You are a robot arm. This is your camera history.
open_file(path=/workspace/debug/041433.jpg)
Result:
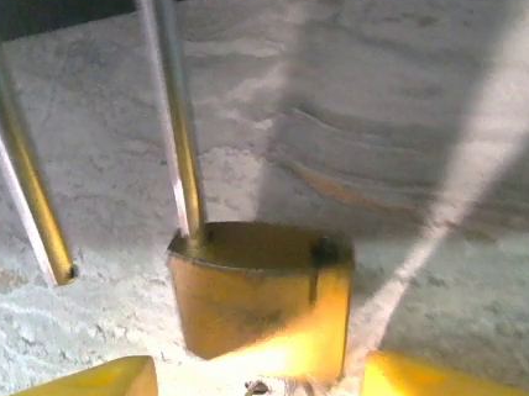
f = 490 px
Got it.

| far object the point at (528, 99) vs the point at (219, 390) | The point at (219, 390) |
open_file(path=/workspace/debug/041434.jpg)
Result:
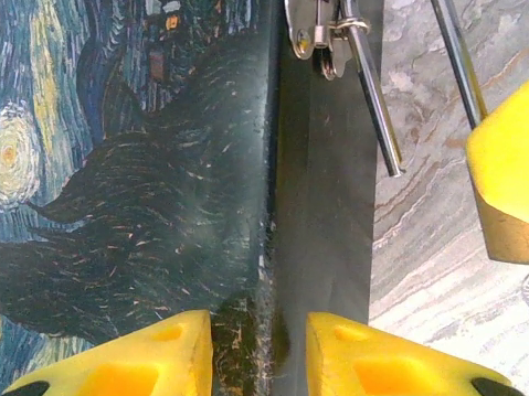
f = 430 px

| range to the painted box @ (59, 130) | 11.8 centimetres |
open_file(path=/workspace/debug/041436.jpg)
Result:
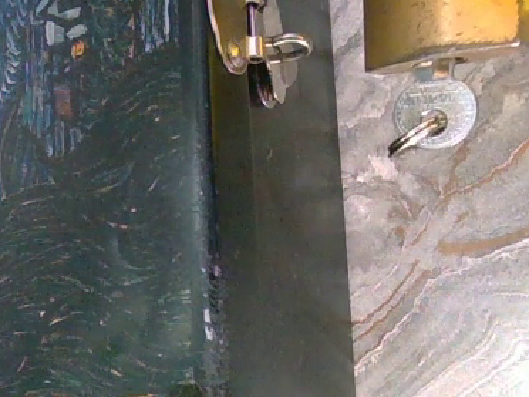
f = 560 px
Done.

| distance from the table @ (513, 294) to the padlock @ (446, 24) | 8.2 centimetres |
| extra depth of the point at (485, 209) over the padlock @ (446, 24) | 5.7 centimetres |
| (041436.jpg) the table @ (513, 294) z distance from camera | 14.8 centimetres |
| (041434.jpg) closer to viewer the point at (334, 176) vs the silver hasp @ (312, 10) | The silver hasp @ (312, 10) |
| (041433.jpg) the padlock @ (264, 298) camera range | 7.5 centimetres |
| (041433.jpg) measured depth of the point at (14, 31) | 11.2 centimetres |
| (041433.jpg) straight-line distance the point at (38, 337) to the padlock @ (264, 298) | 7.7 centimetres |
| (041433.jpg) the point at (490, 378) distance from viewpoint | 8.7 centimetres |
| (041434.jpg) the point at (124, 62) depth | 10.4 centimetres |
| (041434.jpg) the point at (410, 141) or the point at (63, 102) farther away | The point at (410, 141) |
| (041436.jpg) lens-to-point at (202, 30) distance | 8.9 centimetres |
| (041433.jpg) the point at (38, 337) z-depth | 12.1 centimetres |
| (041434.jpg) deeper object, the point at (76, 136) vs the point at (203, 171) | The point at (76, 136) |
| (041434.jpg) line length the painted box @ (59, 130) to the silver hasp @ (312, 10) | 7.6 centimetres |
